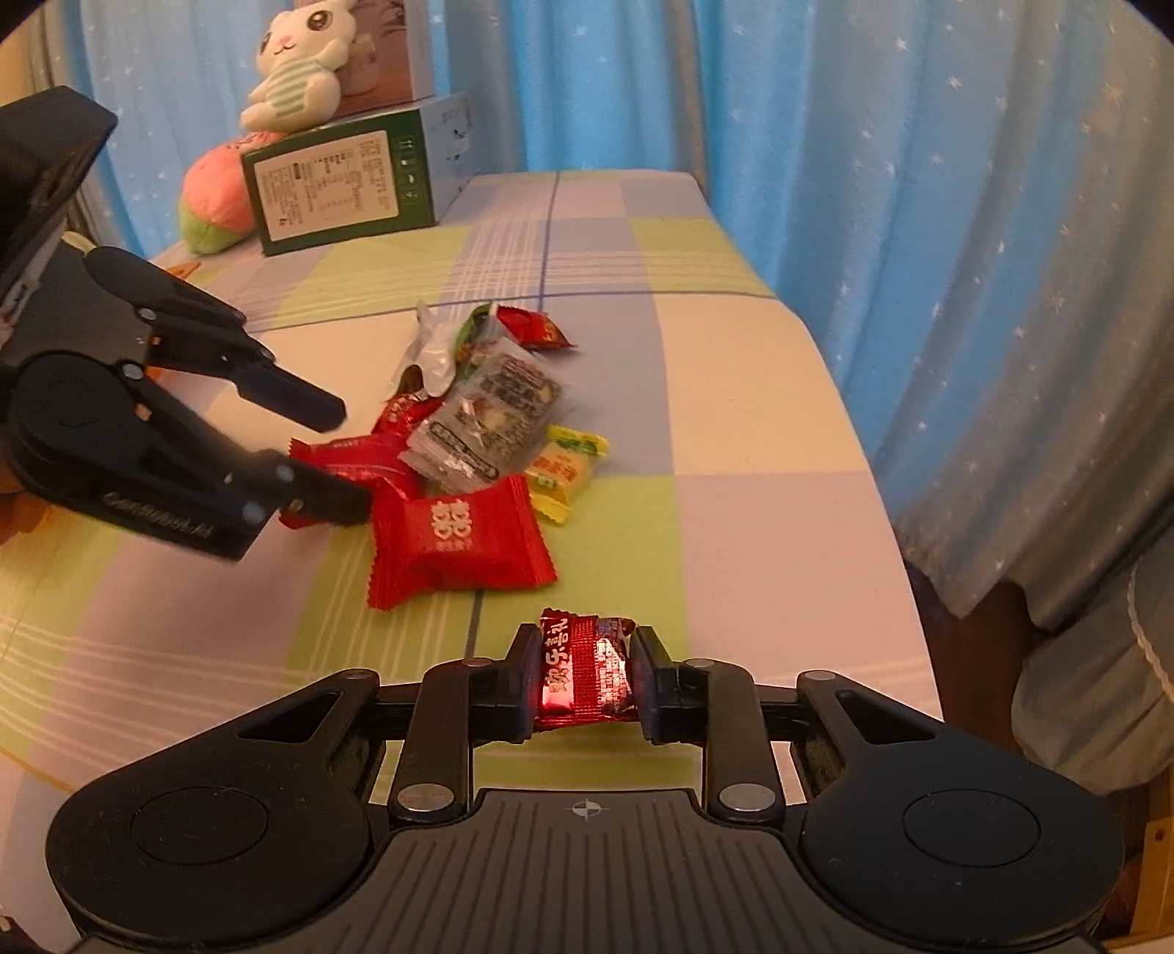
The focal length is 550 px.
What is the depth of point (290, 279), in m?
0.430
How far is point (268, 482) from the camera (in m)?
0.156
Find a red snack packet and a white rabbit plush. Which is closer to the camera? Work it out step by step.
Red snack packet: at (467, 541), depth ≈ 19.5 cm
White rabbit plush: at (295, 107), depth ≈ 38.7 cm
Depths: 19.5 < 38.7
Closer: red snack packet
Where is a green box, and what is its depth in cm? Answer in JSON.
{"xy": [389, 170], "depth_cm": 43.5}
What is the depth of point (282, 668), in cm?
18.5
